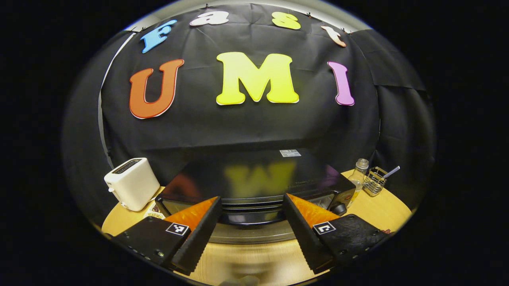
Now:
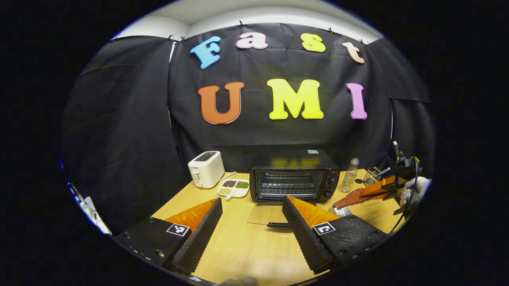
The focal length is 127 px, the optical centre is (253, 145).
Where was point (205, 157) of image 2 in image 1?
[127, 167]
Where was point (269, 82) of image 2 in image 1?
[219, 56]
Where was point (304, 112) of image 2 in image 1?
[269, 94]
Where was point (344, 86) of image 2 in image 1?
[324, 65]
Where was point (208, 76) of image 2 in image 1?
[147, 60]
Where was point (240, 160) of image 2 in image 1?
[178, 171]
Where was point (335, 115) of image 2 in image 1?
[315, 99]
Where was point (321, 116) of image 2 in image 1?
[295, 99]
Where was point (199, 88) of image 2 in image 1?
[132, 75]
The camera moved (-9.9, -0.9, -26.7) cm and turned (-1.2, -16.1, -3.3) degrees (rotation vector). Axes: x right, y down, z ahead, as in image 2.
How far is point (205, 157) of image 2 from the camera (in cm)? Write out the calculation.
Match in image 1: (127, 167)
Lens distortion: too large to triangulate
Depth ≈ 64.1 cm
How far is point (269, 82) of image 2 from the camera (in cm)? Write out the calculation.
Match in image 1: (219, 56)
Lens distortion: too large to triangulate
Depth ≈ 67.3 cm
